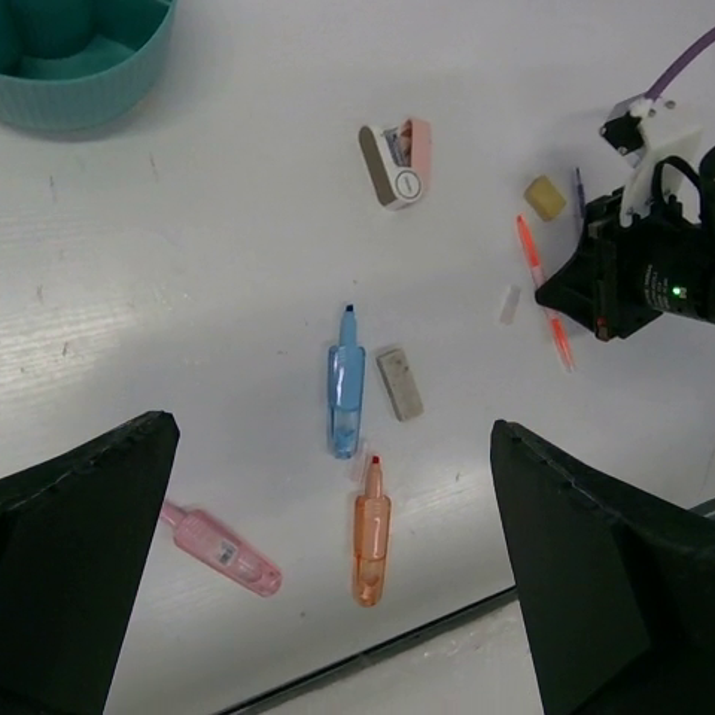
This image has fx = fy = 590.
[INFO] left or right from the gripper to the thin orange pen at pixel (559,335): right
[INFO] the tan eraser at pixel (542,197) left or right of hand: right
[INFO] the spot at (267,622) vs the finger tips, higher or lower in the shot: lower
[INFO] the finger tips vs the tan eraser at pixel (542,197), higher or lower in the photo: lower
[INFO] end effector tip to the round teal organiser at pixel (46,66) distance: 32 centimeters
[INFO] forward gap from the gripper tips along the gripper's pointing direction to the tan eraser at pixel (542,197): 34 centimeters
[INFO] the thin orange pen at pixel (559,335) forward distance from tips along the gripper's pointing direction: 27 centimeters
